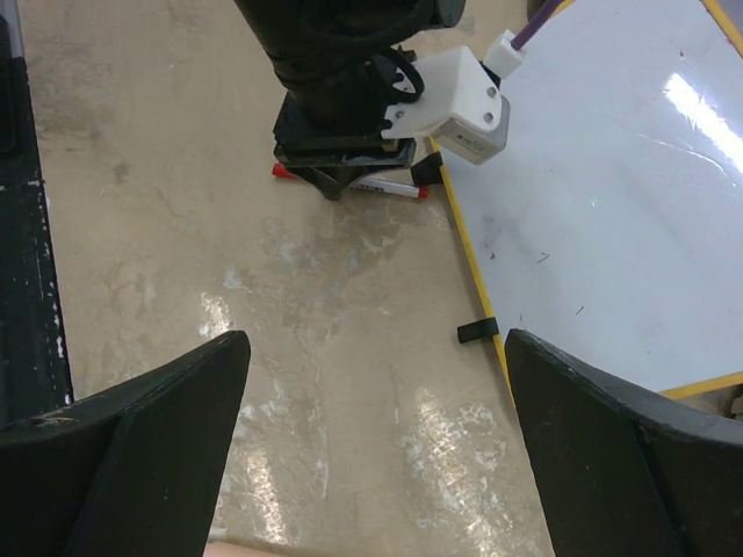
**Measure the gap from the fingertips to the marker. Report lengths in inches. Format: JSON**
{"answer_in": 11.0}

